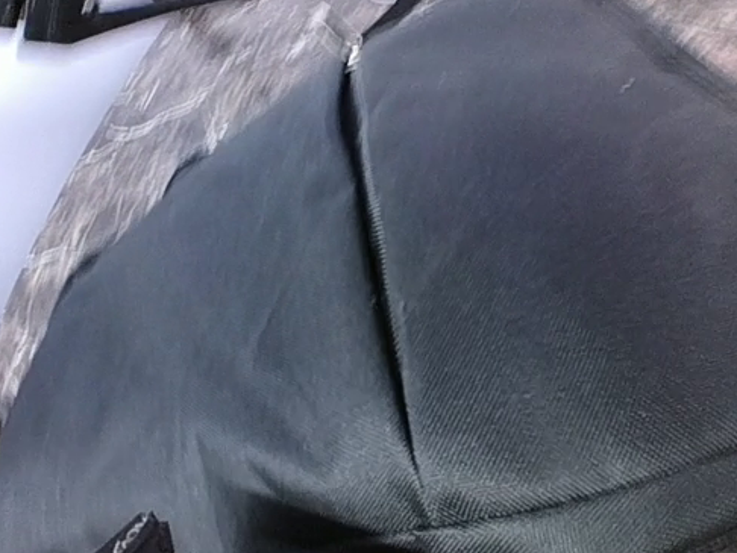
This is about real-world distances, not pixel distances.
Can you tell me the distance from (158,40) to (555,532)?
87.4cm

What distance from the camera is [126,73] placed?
77.1 cm

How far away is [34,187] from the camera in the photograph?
2.164ft

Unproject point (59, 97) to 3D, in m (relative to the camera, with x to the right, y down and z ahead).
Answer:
(-0.478, -0.280, 0.677)

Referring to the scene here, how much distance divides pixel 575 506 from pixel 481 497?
19 millimetres

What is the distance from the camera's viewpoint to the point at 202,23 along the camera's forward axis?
0.669 meters

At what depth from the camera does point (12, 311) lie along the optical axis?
570 millimetres

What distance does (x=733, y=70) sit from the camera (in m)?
0.241

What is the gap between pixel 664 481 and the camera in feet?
0.251

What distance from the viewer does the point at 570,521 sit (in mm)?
82

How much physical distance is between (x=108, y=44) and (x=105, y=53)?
0.018m

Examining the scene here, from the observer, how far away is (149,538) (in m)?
0.083

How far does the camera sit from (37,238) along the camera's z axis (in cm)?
63.3

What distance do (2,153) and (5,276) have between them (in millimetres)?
180

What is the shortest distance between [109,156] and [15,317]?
0.242 meters

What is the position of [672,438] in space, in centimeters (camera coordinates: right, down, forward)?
(5.5, 2.9, 8.0)

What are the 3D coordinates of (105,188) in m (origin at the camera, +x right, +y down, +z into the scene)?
(-0.317, -0.107, 0.566)

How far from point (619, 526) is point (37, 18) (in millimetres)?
211
